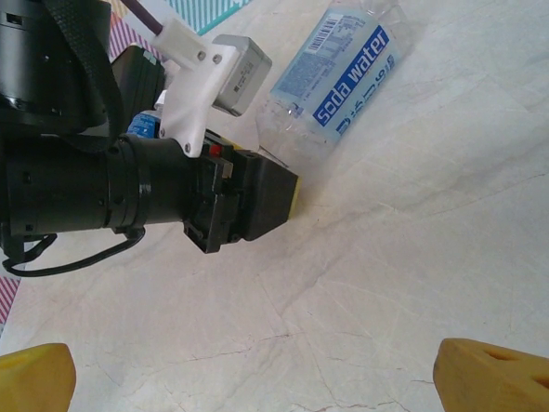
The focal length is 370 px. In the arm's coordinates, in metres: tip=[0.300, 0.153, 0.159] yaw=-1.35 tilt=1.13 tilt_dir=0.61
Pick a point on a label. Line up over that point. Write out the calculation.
Label: at (349, 65)
Going straight down, the gripper lands at: (429, 399)
Gap right in the image ≈ 0.014 m, after correcting for the viewing angle (in raw pixels, the point is left of the landing spot)
Gap up in the image ≈ 0.208 m
Image right, in the arm's axes = (cos(yaw), sin(yaw)) = (cos(-1.35), sin(-1.35)) = (0.219, -0.976)
Image up, in the arm's axes = (-sin(yaw), cos(yaw)) = (0.976, 0.219)
Move = gap right · image right + gap up · image up = 0.014 · (0.219, -0.976) + 0.208 · (0.976, 0.219) = (0.206, 0.032) m
New position = tip + move = (0.300, 0.153) + (0.206, 0.032) = (0.506, 0.185) m
Length of the move = √(0.206² + 0.032²) = 0.208 m
Lined up to begin with (within 0.02 m)? 0.208 ≥ 0.02, so no
